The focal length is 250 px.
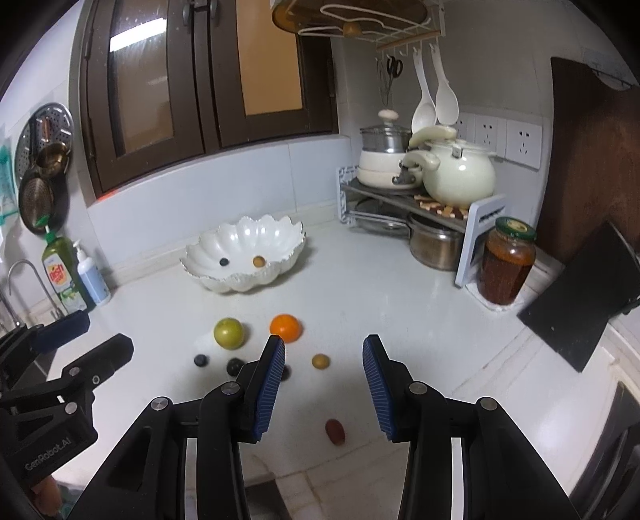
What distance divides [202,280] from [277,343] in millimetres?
367

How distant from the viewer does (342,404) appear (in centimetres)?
26.9

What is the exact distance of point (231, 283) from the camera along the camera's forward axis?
41.5cm

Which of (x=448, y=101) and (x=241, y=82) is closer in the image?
(x=448, y=101)

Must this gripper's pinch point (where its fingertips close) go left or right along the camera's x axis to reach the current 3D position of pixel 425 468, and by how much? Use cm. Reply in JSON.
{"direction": "right", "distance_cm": 2.4}

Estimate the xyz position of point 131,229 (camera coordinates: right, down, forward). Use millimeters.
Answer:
(-513, -122, 504)

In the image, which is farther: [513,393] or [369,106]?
[369,106]

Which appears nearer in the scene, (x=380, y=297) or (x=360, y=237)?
(x=380, y=297)

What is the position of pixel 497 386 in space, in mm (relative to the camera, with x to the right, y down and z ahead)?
(234, 151, 248)

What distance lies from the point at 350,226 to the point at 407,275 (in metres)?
0.275

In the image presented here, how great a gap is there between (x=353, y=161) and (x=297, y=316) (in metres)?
0.507

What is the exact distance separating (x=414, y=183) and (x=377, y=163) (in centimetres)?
9.5

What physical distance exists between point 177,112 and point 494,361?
86.6 centimetres

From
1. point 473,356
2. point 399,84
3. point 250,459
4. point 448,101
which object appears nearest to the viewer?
point 250,459

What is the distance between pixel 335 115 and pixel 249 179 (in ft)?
1.100

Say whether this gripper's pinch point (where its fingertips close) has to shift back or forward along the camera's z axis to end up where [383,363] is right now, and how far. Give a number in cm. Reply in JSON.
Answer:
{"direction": "back", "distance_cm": 3.7}

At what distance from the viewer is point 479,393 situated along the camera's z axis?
0.814 feet

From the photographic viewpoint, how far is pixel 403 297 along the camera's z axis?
0.423 metres

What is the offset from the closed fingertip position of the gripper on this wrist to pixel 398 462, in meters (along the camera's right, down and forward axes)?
(0.078, 0.163, 0.069)

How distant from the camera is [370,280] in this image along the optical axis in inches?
18.64

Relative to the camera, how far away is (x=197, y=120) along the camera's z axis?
0.500 m

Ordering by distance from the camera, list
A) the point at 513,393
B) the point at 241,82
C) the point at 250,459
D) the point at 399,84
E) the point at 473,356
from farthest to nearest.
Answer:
the point at 241,82 → the point at 399,84 → the point at 473,356 → the point at 513,393 → the point at 250,459

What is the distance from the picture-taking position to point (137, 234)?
20.37 inches

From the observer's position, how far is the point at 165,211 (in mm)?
529

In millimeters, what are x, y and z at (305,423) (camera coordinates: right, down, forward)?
(-22, 173, 250)

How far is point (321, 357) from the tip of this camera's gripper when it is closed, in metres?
0.194

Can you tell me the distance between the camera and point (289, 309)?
0.424 meters
